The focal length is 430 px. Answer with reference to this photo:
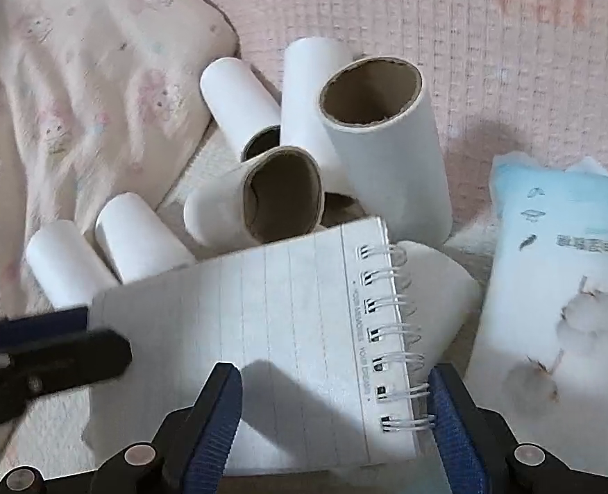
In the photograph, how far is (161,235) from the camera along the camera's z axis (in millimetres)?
255

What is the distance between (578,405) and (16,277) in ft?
1.102

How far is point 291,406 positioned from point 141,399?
0.059 m

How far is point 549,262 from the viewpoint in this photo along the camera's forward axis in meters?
0.142

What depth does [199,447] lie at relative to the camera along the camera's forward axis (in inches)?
3.14

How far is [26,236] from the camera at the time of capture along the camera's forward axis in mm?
261

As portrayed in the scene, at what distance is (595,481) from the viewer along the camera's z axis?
6.1cm

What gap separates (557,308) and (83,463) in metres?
0.264

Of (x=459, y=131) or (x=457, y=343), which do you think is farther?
(x=459, y=131)

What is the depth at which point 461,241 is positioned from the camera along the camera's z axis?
20.5 centimetres

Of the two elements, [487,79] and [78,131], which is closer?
[487,79]

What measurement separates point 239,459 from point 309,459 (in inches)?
0.99

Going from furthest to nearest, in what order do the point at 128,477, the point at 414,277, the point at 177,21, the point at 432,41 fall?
the point at 177,21 > the point at 432,41 > the point at 414,277 > the point at 128,477

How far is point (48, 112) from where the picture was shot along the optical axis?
0.272m

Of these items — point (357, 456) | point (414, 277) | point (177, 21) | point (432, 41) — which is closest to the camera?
point (357, 456)

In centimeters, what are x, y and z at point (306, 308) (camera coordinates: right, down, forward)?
(0.1, 1.9, 13.4)

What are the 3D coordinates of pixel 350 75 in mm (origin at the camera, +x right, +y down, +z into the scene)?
(18, -68, 158)

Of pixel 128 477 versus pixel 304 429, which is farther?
pixel 304 429

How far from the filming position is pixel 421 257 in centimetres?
17.8

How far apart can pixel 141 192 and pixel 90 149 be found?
0.052 m

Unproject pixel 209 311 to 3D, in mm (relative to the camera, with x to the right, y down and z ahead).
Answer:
(-34, 23, 148)

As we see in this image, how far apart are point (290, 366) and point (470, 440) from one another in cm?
6.5

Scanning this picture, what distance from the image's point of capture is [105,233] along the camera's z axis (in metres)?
0.261
